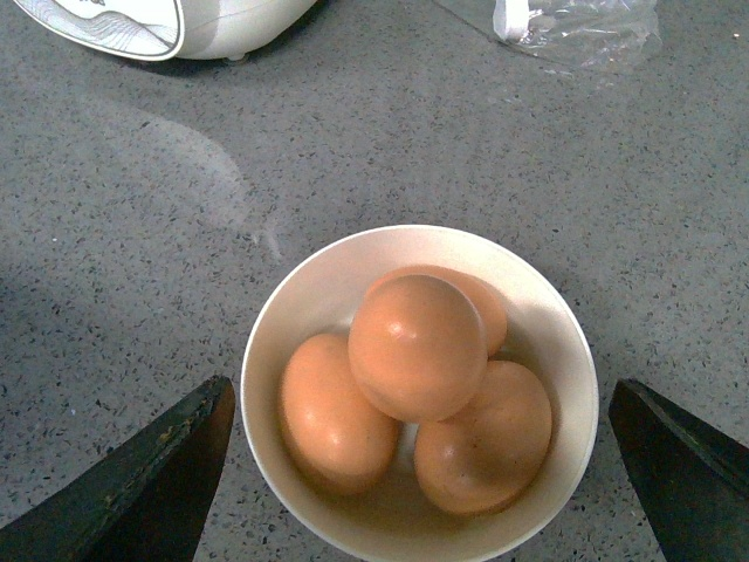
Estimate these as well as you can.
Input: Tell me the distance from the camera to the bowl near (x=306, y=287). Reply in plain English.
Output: Depth: 174mm.
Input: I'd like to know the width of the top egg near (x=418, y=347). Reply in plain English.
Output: Around 39mm across.
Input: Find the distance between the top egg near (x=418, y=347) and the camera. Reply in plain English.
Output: It's roughly 123mm from the lens.
